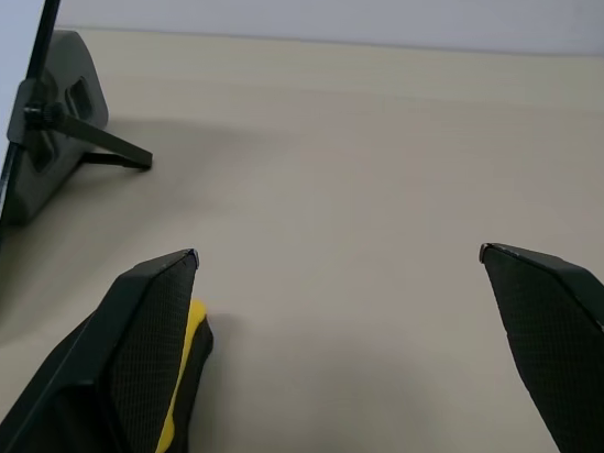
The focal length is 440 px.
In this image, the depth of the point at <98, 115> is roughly 0.316 m.
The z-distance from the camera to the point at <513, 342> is 0.090 m.
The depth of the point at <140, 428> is 0.068 m.
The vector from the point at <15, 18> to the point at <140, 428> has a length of 0.231 m.
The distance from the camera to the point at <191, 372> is 0.172 m.
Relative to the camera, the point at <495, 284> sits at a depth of 0.098 m.
